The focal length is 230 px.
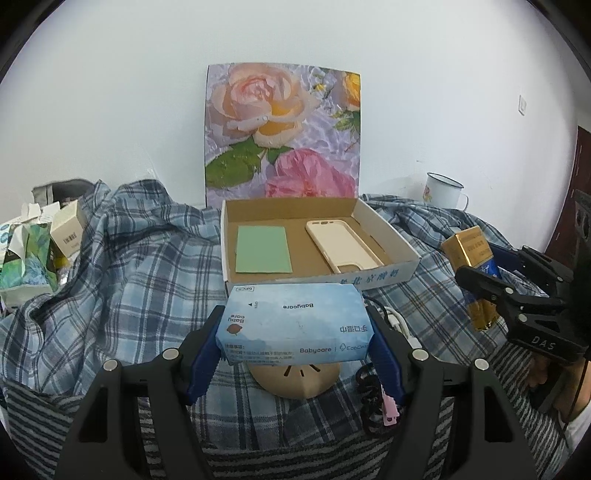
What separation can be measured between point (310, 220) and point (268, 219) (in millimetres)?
70

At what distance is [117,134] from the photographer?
1.003ft

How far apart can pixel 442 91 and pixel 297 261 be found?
0.61 meters

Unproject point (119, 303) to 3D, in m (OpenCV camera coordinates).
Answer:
(-0.189, 0.058, 0.185)

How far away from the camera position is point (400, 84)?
0.39 m

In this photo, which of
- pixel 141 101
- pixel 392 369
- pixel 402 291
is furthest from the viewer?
pixel 141 101

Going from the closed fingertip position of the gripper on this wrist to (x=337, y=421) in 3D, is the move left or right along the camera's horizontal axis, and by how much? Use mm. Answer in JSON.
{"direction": "right", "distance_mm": 32}

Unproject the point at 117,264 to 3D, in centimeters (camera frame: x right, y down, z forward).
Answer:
(-24.1, 2.1, 23.8)

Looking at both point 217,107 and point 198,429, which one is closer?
point 198,429

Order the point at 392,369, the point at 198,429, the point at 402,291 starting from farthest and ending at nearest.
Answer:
the point at 402,291 → the point at 198,429 → the point at 392,369

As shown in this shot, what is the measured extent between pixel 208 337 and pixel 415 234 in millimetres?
383

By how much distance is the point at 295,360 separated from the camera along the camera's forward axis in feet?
0.30

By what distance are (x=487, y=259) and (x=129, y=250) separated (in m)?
0.43

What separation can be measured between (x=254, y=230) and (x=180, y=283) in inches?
5.14

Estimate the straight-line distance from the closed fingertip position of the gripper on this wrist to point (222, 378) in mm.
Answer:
98

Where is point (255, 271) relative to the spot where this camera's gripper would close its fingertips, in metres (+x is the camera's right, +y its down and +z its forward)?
(-0.047, -0.008, 0.136)

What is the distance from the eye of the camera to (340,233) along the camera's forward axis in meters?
0.36

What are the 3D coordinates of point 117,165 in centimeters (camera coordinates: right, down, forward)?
(-36.8, -17.3, 33.9)

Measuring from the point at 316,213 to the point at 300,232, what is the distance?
62mm

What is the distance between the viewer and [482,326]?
13.5 centimetres

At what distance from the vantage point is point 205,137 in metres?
0.34

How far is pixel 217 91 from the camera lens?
314 millimetres

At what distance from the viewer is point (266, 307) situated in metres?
0.10

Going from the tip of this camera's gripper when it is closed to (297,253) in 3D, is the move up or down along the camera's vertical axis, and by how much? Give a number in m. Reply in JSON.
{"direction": "up", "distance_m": 0.029}

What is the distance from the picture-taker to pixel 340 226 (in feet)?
1.23

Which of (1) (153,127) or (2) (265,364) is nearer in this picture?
(2) (265,364)

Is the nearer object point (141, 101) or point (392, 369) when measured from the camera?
point (392, 369)
